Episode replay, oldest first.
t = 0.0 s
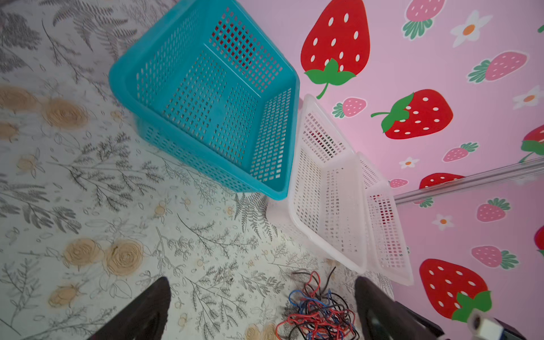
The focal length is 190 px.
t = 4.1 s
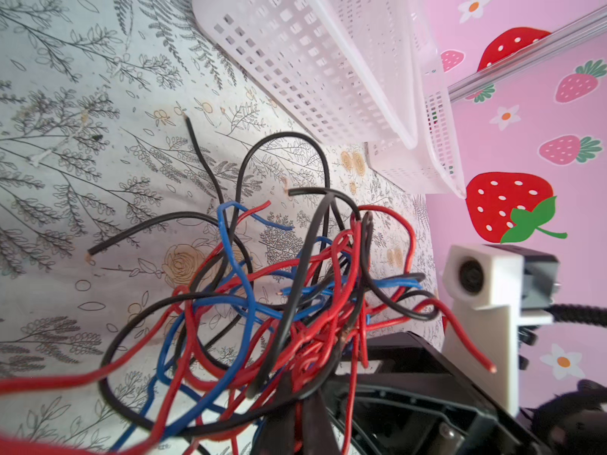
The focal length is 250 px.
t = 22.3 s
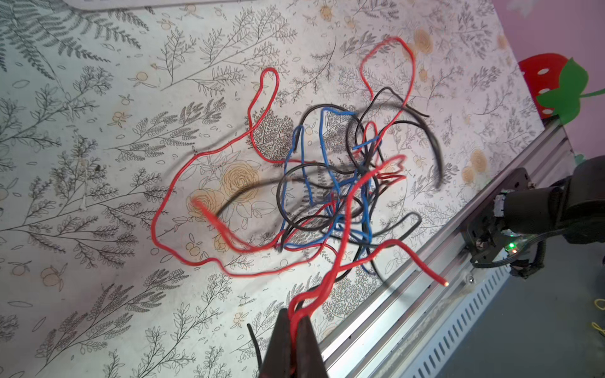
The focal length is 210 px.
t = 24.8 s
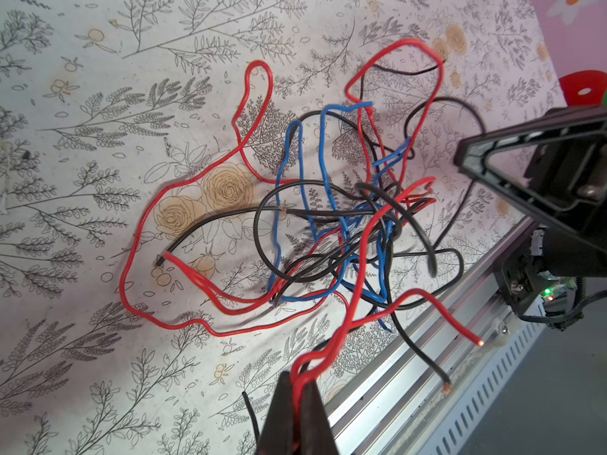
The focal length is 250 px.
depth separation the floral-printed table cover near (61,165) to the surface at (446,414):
10.3 cm
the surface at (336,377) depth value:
21.4 cm
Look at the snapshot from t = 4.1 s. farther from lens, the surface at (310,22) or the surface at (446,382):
the surface at (310,22)
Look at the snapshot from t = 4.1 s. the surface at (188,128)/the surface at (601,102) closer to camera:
the surface at (188,128)
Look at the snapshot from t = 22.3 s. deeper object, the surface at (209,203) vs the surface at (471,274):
the surface at (471,274)
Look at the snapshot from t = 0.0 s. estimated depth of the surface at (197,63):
40.3 cm
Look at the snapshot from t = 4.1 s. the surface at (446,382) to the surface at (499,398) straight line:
3.0 cm
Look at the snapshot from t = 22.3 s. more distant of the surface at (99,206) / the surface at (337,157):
the surface at (337,157)
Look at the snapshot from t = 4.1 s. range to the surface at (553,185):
58.9 cm
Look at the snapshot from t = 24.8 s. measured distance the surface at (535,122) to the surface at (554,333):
35.1 cm
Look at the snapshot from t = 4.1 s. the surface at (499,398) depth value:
13.6 cm
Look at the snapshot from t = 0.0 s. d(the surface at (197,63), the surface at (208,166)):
24.5 cm
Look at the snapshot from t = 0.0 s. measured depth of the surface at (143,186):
26.9 cm
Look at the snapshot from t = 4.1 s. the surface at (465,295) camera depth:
15.1 cm
